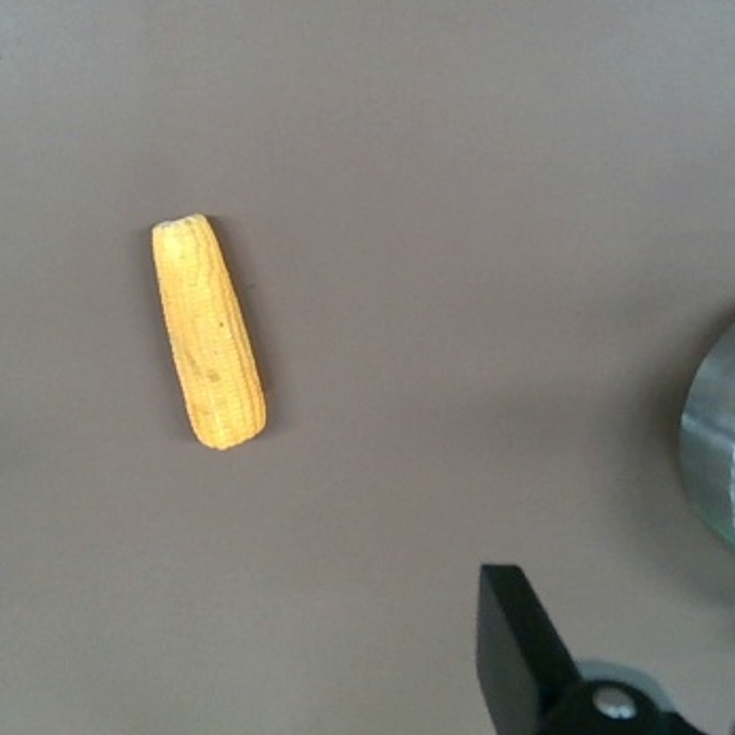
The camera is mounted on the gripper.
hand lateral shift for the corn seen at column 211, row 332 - left: 0.04 m
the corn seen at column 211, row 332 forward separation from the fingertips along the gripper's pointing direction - 0.36 m
